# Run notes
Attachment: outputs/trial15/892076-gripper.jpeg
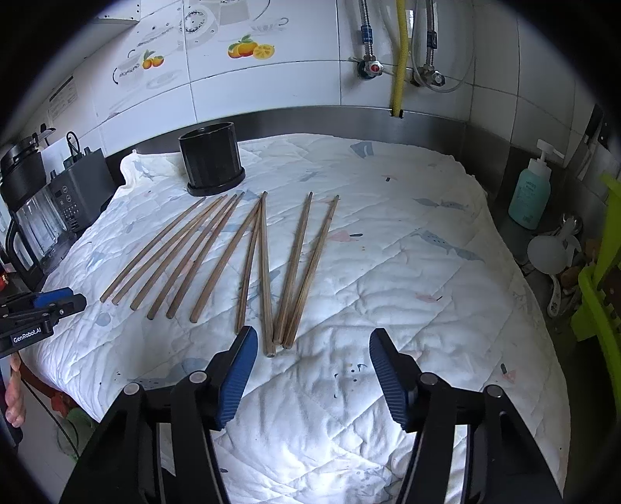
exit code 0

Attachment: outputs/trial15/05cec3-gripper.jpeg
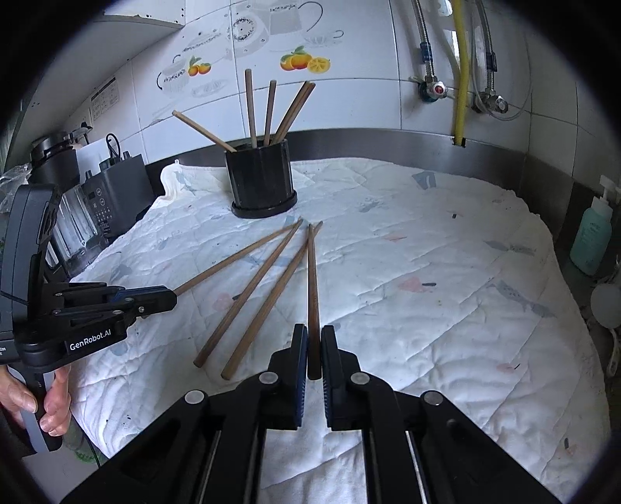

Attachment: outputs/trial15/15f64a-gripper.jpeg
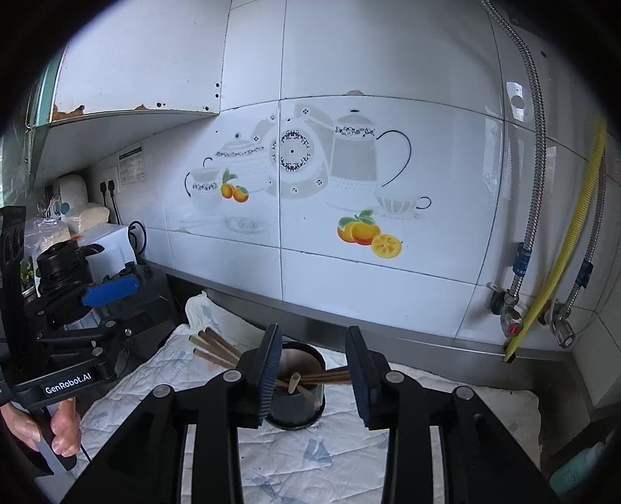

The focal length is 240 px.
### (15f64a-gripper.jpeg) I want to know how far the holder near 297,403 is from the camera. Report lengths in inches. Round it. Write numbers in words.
eleven inches

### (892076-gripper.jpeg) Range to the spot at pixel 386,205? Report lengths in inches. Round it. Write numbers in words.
twelve inches

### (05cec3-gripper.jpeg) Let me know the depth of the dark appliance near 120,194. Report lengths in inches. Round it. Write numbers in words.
fifteen inches

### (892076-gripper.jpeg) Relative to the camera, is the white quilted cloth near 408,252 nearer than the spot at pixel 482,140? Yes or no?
yes

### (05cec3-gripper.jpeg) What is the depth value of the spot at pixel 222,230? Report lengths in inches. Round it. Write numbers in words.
thirteen inches

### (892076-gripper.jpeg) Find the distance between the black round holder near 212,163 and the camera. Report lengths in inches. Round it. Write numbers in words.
thirteen inches

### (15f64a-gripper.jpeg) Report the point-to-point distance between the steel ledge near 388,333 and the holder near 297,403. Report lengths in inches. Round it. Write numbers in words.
seven inches

